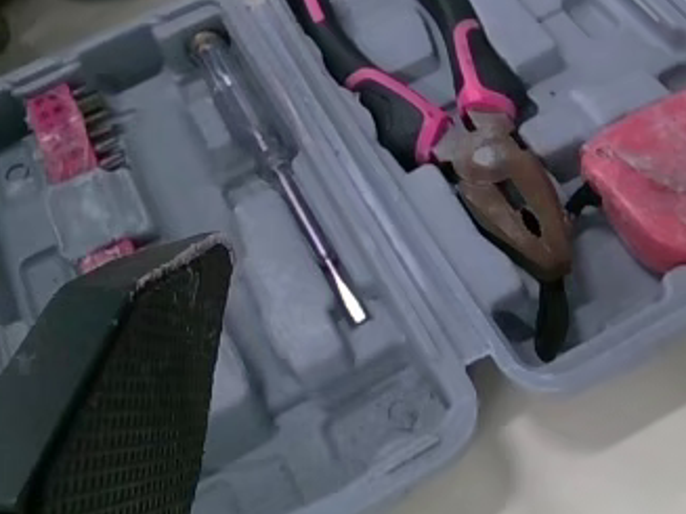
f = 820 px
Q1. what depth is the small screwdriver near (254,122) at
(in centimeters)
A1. 28 cm

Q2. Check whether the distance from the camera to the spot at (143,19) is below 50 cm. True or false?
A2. True

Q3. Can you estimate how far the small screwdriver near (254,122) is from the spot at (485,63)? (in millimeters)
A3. 81 mm

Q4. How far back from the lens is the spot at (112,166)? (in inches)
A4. 11 in

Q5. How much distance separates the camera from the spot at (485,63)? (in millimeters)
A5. 269 mm

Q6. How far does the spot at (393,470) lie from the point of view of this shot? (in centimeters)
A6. 21 cm

